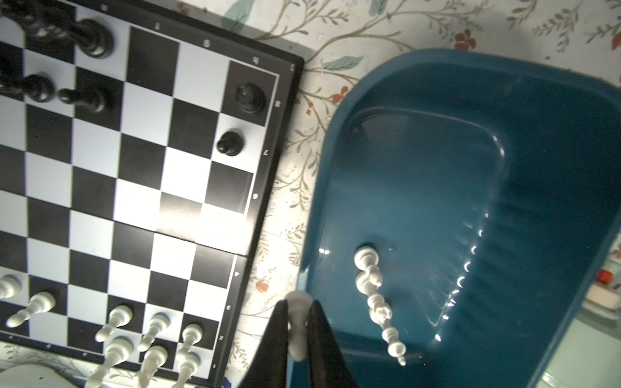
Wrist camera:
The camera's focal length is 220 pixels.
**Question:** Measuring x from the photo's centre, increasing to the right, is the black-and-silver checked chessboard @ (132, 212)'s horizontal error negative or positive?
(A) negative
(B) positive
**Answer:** A

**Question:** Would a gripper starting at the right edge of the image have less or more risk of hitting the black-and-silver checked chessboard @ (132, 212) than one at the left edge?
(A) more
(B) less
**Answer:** B

